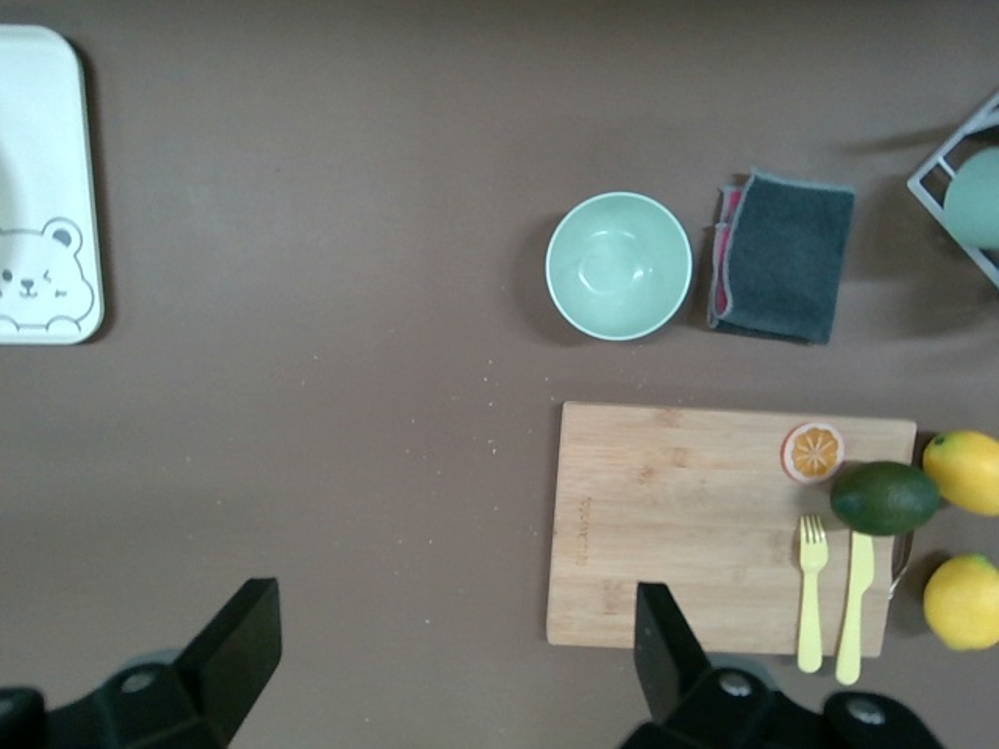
Query: Swinging the camera to the left, is the wooden cutting board near (678, 498) lost from view earlier or later than the middle of the current shot?
Result: earlier
Query: If you ran np.fliplr on the photo, which side would the wooden cutting board near (678, 498) appear on, right or left?
Result: left
